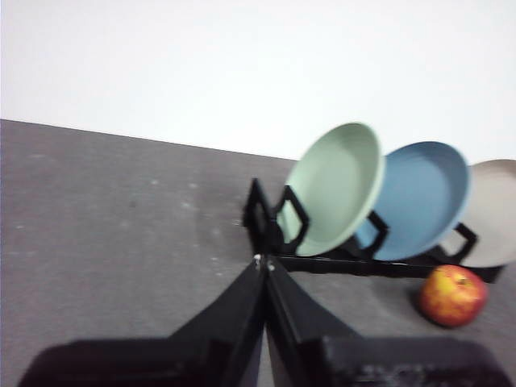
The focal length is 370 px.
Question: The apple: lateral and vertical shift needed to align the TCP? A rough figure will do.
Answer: right: 224 millimetres, down: 190 millimetres

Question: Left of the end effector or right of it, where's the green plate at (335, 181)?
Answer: right

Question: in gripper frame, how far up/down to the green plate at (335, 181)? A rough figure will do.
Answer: down: 95 millimetres

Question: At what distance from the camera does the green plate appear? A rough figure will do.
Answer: about 527 millimetres

